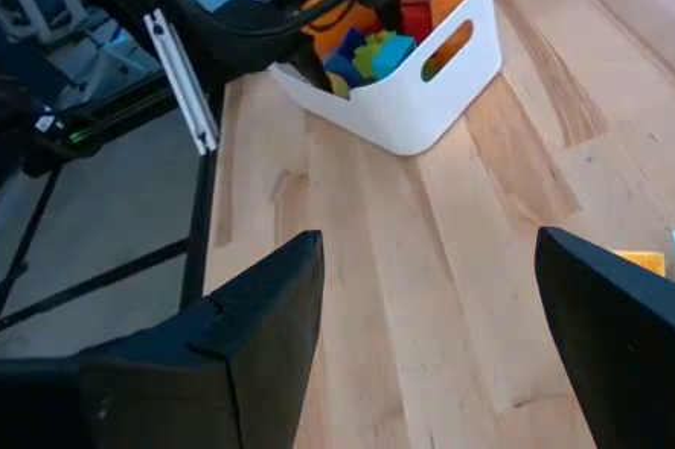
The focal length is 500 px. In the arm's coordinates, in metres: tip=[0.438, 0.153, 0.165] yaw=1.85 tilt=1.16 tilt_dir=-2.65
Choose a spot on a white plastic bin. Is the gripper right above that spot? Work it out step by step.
White plastic bin: at (433, 107)
Spot straight below the gripper: (585, 446)
Gap right in the image ≈ -0.040 m
Gap up in the image ≈ 0.204 m
Image right, in the arm's axes = (cos(yaw), sin(yaw)) = (cos(1.85), sin(1.85)) = (-0.276, 0.961)
Image up, in the arm's axes = (-sin(yaw), cos(yaw)) = (-0.961, -0.276)
Move = gap right × image right + gap up × image up = -0.040 × (-0.276, 0.961) + 0.204 × (-0.961, -0.276) = (-0.185, -0.095) m
Target = tip + move = (0.438, 0.153) + (-0.185, -0.095) = (0.253, 0.058) m
Length of the move = √((-0.185)² + (-0.095)²) = 0.208 m
Lined up (within 0.02 m)? 0.208 ≥ 0.02, so no
